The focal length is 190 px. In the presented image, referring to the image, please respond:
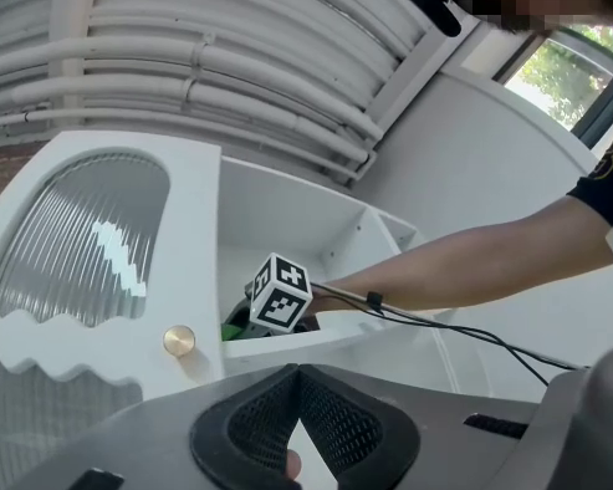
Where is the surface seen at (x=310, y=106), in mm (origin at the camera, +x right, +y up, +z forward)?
(37, 922, 1129)

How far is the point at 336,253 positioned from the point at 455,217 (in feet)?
2.369

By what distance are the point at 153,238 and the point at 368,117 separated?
146.3 centimetres

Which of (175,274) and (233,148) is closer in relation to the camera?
(175,274)

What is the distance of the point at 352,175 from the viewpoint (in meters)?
1.191

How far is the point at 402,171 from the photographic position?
111.8 centimetres

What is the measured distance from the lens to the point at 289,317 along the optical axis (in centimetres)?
23.9

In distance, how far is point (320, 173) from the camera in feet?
4.413

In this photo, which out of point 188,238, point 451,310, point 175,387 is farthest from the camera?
point 451,310

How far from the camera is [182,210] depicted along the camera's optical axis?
17.8 centimetres

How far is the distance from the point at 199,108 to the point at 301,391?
1.053m

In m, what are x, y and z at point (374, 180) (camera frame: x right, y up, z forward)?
(0.480, 0.456, 1.287)

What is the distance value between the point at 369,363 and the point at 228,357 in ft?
1.401

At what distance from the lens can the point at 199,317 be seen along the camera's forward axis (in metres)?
0.124

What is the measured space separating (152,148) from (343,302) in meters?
0.368

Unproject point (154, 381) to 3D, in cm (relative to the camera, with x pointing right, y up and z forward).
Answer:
(-9.9, -8.7, 8.1)

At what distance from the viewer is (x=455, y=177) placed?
2.771 feet

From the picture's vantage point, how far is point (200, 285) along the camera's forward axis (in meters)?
0.141

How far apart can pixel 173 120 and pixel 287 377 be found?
102.7 centimetres

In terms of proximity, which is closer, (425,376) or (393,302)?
(393,302)

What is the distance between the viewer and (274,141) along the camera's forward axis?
910 millimetres

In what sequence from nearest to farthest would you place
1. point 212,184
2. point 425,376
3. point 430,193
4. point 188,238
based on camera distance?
point 188,238
point 212,184
point 425,376
point 430,193

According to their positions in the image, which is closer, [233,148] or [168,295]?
[168,295]
